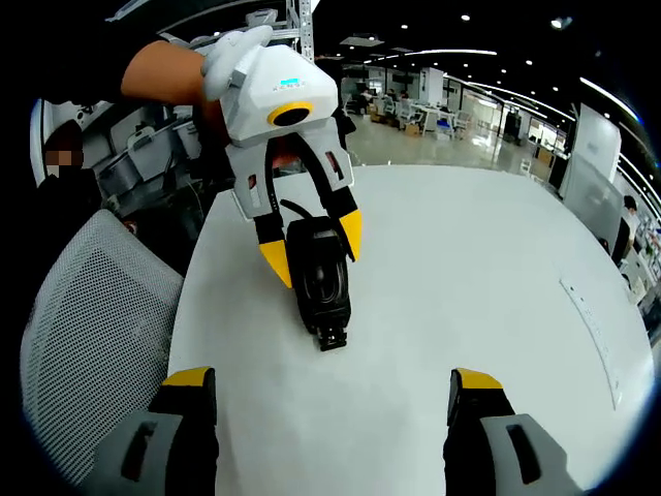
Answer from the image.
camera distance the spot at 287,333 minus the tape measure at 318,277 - 3.6 centimetres.
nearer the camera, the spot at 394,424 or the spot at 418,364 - The spot at 394,424.
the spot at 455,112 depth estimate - 314.8 centimetres.
